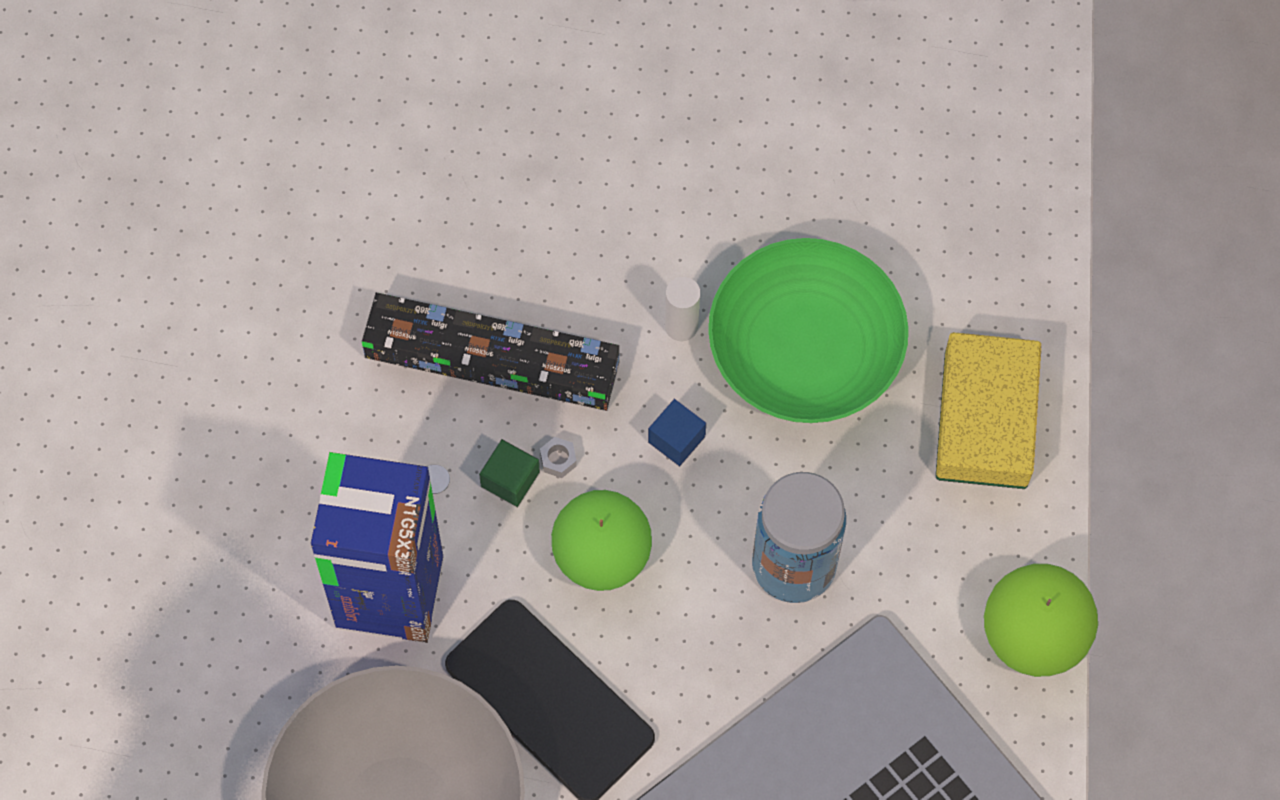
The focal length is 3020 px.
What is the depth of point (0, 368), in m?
2.35
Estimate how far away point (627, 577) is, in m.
2.25
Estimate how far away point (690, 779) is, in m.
2.23
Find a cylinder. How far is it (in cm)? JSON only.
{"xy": [682, 308], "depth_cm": 230.3}
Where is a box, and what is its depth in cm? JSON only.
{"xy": [378, 546], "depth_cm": 208.6}
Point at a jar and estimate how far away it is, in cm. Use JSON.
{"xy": [798, 537], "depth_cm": 217.1}
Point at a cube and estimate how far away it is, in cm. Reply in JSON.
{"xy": [677, 432], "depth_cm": 230.3}
